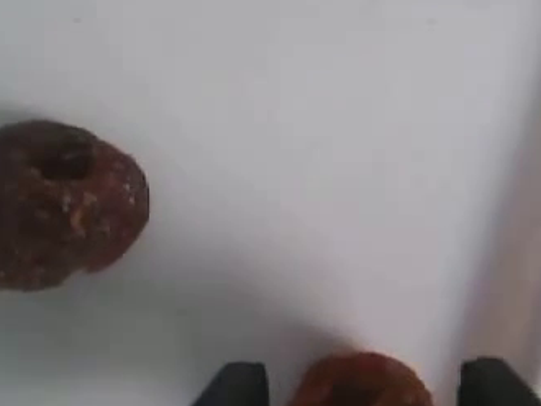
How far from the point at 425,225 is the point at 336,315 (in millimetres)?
23

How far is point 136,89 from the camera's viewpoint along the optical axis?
0.137 m

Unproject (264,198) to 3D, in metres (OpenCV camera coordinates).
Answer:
(-0.001, -0.001, 0.140)

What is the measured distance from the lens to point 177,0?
13.3 cm

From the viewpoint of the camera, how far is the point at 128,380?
148 millimetres

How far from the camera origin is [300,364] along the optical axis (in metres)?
0.147

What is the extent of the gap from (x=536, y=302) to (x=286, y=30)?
6.5 centimetres

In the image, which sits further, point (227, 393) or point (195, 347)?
point (195, 347)

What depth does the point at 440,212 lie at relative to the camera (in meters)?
0.139

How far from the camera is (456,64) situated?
0.133 m

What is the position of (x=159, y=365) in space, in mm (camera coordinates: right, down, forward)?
(-19, 29, 147)

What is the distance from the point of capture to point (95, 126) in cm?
13.8

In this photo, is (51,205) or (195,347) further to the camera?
(195,347)

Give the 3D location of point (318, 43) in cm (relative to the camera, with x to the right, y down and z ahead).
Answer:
(0.8, -2.7, 13.4)

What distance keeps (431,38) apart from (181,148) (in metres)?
0.046

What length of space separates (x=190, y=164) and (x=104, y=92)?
0.018 m

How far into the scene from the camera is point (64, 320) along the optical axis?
14.5 centimetres

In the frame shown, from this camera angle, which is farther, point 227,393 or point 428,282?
point 428,282

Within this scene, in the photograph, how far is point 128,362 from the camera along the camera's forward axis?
5.79 inches
